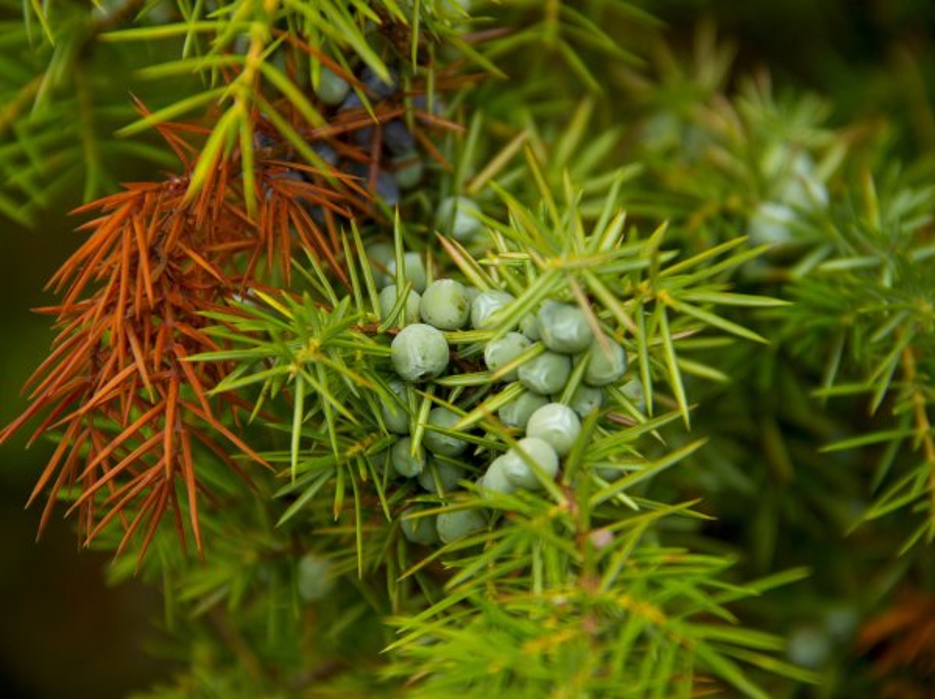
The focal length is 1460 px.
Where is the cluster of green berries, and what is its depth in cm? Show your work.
Position in the image: (507, 365)
Edge pixels: (416, 256), (513, 492)
Size in the image = sqrt((513 - 416)^2 + (492 - 256)^2) = 255 px
Physical size ≈ 3.1 cm
Distance from the camera = focal length * physical size / size in the image = 1460 * 3.1 / 255 = 17.7 cm
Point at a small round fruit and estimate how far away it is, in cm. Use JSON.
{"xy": [419, 352], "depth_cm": 17.6}
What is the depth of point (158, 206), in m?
0.180
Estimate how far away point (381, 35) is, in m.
0.197
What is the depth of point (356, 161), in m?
0.205
